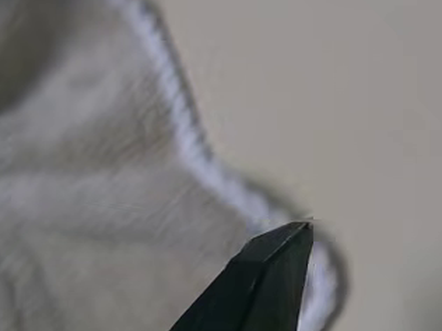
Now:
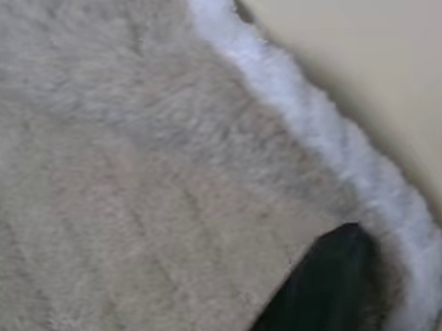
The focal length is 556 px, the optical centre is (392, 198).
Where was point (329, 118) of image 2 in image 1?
[261, 200]
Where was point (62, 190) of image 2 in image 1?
[115, 277]
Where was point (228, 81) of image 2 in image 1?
[203, 195]
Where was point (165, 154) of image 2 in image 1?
[173, 244]
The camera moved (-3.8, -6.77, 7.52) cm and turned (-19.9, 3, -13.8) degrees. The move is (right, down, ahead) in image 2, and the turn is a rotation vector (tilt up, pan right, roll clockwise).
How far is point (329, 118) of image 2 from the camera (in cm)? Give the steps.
Same point in image 1: (261, 200)
Lens distortion: small
With the camera's turn undone = (261, 200) rotated by (19.9, -3, 13.8) degrees = (247, -40)
Disparity in y = -40 - 118 = -158 px
Pixels from centre = -40 - 198 = -238 px
Depth = (focal length * move down - pixels from centre * move ahead) / disparity = (556 * (-6.77) - (-238) * 7.52) / (-158) = (-3764.12 - (-1789.76)) / (-158) = -1974.36 / (-158) = 12.5 cm
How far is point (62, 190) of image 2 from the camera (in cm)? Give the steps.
Same point in image 1: (115, 277)
Lens distortion: small
With the camera's turn undone = (115, 277) rotated by (19.9, -3, 13.8) degrees = (80, 6)
Disparity in y = 6 - 190 = -184 px
Pixels from centre = 6 - 198 = -192 px
Depth = (focal length * move down - pixels from centre * move ahead) / disparity = (556 * (-6.77) - (-192) * 7.52) / (-184) = (-3764.12 - (-1443.84)) / (-184) = -2320.28 / (-184) = 12.6 cm
